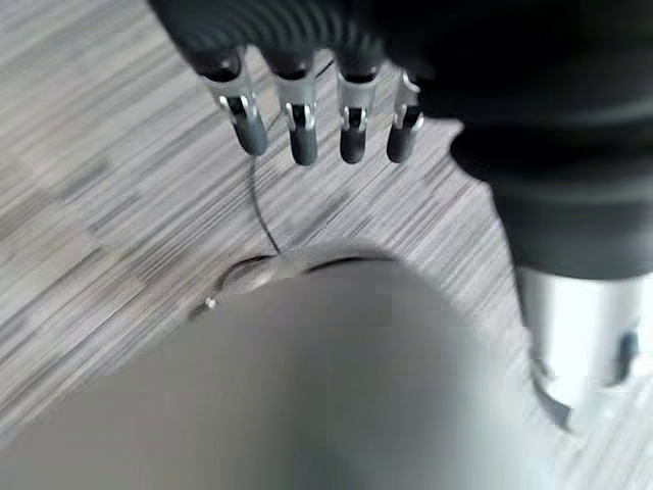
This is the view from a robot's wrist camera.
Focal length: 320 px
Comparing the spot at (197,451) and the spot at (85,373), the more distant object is the spot at (85,373).
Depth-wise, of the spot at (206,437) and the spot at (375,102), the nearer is the spot at (206,437).
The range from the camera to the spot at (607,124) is 86 mm.
